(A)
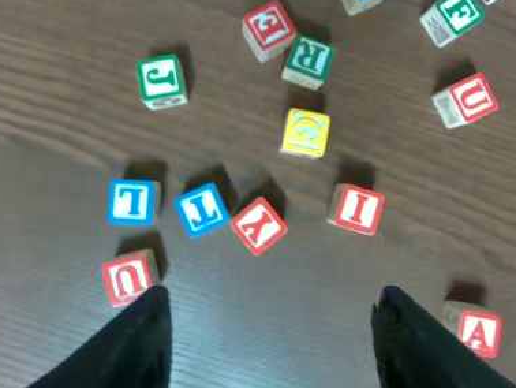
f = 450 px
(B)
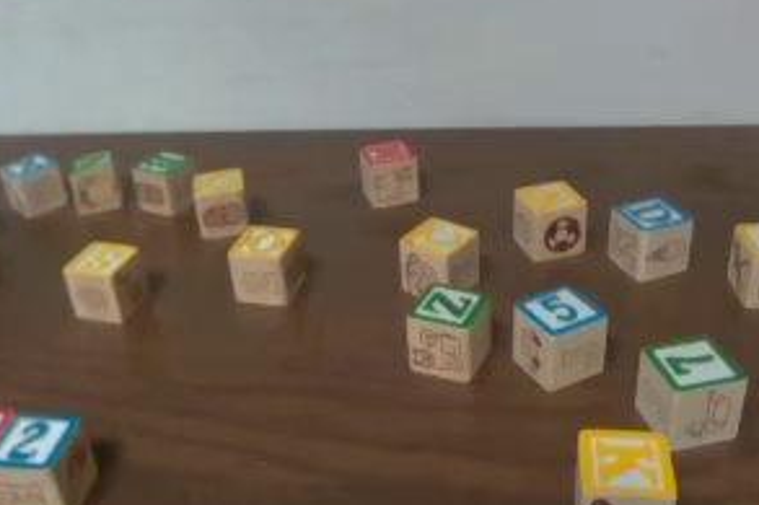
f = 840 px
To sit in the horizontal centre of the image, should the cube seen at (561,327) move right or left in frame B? Left.
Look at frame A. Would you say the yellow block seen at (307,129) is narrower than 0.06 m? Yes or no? Yes.
